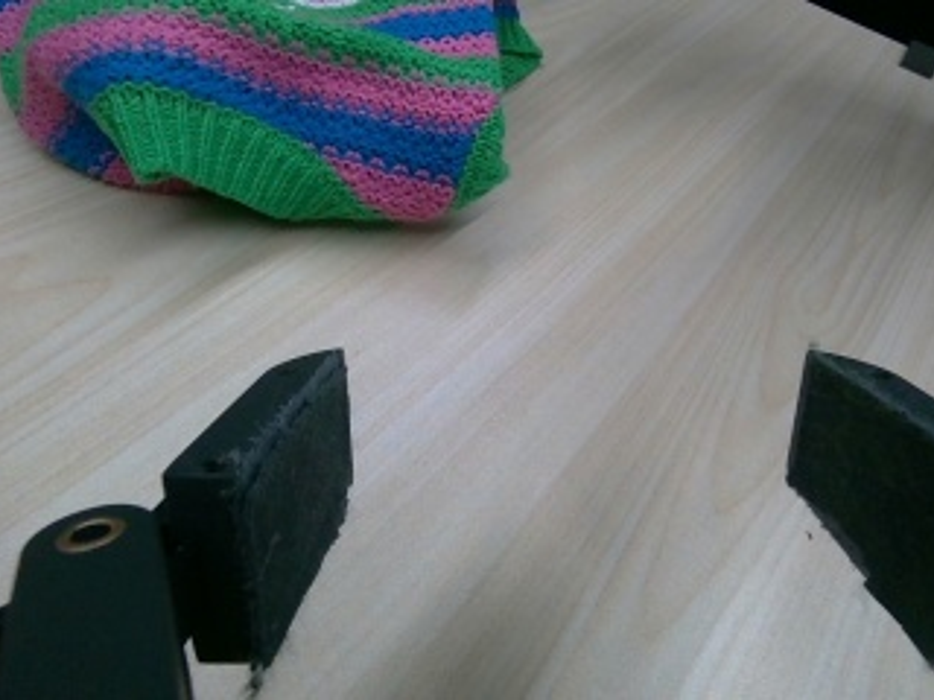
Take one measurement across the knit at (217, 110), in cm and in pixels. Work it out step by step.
True span: about 14.8 cm
Endpoints: (16, 110), (500, 110)
Span in the image = 500 - 16 = 484 px
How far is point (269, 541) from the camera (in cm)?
6.7
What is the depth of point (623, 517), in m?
0.16
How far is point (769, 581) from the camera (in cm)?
15.6
